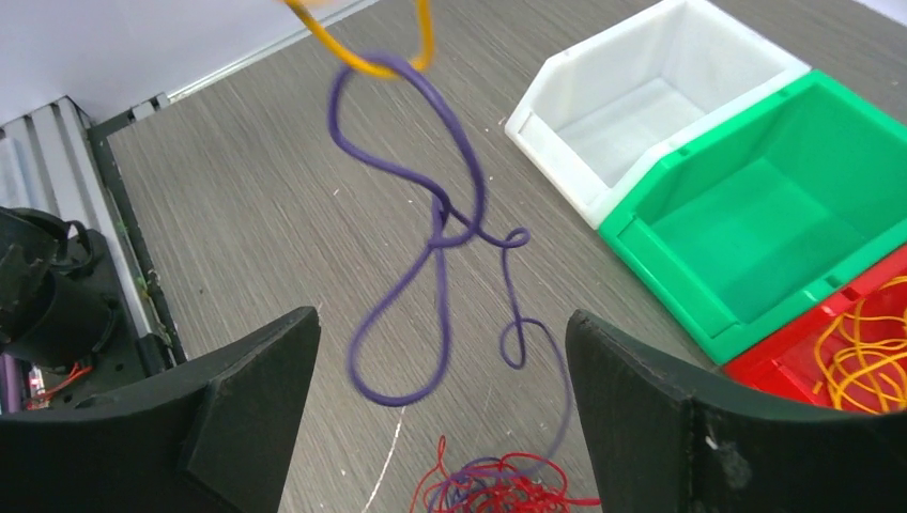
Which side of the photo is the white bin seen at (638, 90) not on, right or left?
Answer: left
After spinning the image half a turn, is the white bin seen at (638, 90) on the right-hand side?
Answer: no
